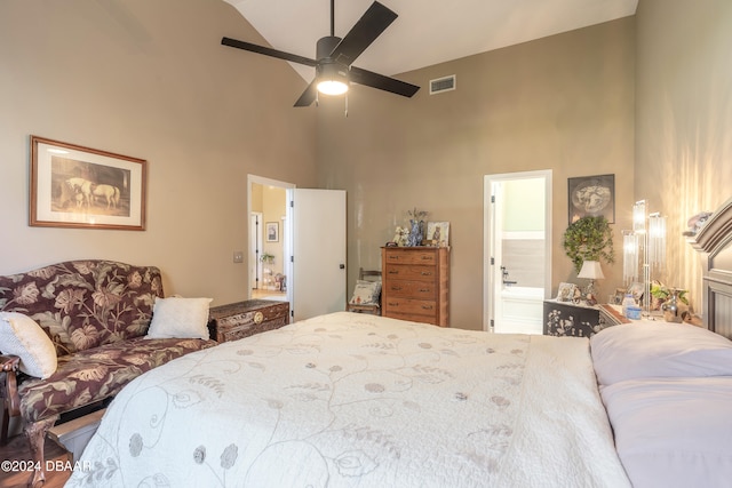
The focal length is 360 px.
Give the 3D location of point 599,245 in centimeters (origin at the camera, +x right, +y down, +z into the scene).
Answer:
(244, 1, 372)

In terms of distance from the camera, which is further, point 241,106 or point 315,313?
point 315,313

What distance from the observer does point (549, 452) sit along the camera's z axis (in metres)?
0.86

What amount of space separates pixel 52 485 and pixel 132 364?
663 mm

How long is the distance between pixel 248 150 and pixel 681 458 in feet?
14.2

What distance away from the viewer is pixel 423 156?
15.4 ft

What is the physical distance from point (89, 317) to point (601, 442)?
310cm

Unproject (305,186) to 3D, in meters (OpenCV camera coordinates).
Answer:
(-0.88, -0.84, 5.21)

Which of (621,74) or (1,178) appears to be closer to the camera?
(1,178)

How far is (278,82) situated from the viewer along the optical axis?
4605mm

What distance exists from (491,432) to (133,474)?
3.91 feet

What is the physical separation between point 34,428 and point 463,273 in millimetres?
3986

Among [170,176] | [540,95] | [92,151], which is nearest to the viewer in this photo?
[92,151]

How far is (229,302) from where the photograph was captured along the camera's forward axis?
4023mm

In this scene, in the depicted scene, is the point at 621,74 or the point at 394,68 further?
the point at 394,68

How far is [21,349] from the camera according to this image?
76.9 inches

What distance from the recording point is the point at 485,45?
4.19 metres

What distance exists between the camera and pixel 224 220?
394 centimetres

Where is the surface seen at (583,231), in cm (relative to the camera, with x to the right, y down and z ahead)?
(229, -13, 374)

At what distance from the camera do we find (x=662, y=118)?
2.78 meters

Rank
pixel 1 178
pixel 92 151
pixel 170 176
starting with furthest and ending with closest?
1. pixel 170 176
2. pixel 92 151
3. pixel 1 178

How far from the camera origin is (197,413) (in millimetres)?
1155

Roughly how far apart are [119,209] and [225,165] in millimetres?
1219
